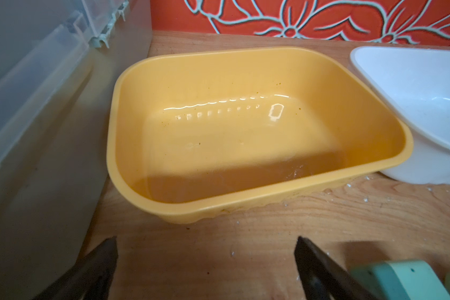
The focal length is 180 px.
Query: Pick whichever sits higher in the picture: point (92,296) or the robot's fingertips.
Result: the robot's fingertips
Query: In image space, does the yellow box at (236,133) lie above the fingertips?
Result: yes
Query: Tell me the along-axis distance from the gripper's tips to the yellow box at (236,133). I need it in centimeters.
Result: 14.2cm
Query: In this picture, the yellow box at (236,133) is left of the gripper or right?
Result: right
